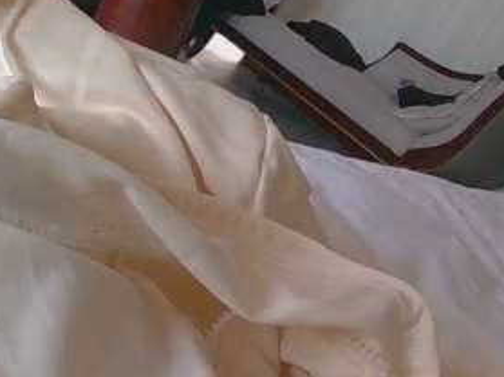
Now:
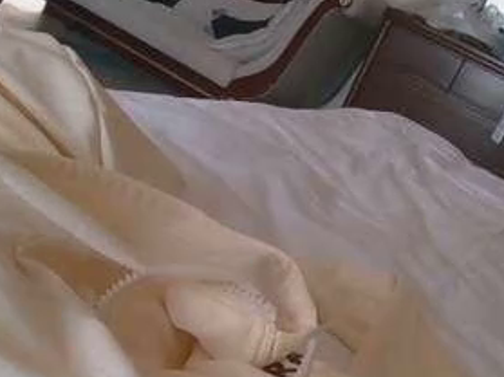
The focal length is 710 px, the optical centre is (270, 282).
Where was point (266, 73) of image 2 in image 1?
[444, 147]
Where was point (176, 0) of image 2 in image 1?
[366, 66]
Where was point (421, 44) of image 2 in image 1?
out of view
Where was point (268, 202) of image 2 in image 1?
[418, 282]
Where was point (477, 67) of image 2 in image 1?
out of view
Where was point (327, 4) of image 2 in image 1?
out of view
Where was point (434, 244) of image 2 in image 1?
out of view
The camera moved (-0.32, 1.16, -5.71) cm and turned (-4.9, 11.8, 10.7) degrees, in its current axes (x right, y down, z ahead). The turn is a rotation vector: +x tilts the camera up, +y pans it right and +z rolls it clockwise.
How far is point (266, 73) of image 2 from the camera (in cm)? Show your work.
Same point in image 1: (444, 147)
Lens distortion: small
Without the rotation = (444, 147) rotated by (4.9, -11.8, -10.7) degrees = (264, 71)
Shift in x = 264 − 266 = -2 px, too small to triangulate
Depth ≈ 304.7 cm
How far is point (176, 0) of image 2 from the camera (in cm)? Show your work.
Same point in image 1: (366, 66)
Lens distortion: small
Without the rotation = (366, 66) rotated by (4.9, -11.8, -10.7) degrees = (172, -3)
Shift in x = 172 − 176 = -4 px, too small to triangulate
Depth ≈ 392.7 cm
